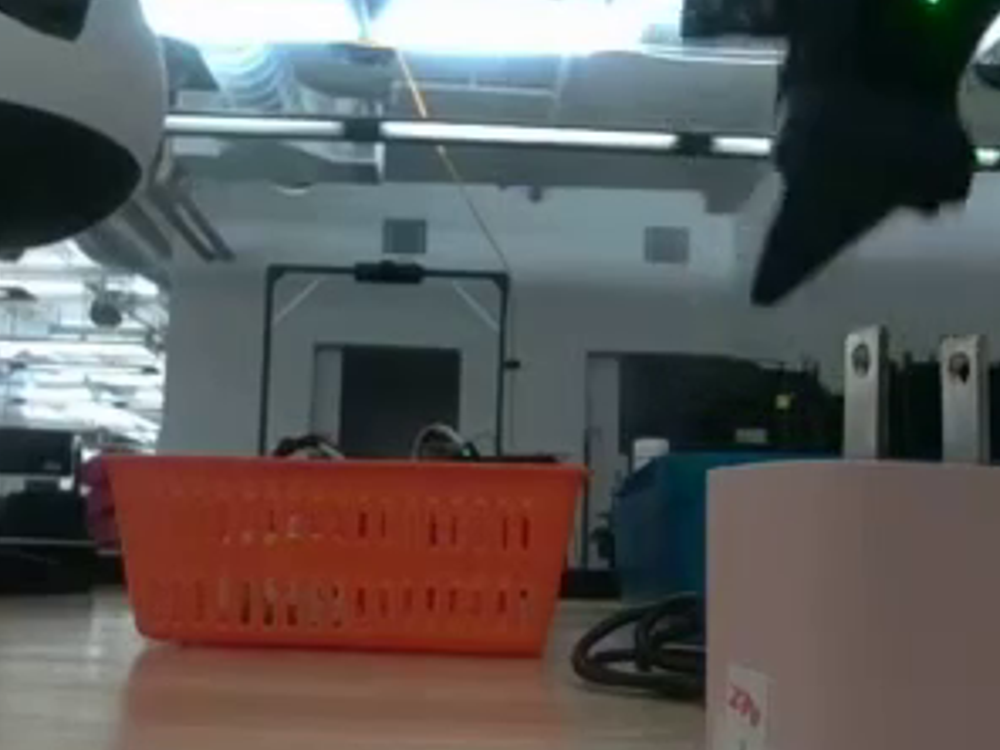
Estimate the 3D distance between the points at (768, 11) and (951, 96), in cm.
7.6
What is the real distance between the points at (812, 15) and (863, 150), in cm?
7.5
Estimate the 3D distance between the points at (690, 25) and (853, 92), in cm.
8.1
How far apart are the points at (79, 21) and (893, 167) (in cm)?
27.0
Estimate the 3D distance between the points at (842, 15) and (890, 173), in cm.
7.7
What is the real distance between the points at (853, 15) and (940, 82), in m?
0.042
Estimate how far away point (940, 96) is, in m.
0.402
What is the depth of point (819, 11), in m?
0.395
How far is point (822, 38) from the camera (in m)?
0.398
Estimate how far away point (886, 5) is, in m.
0.390
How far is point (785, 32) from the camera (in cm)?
40.4
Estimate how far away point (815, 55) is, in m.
0.401
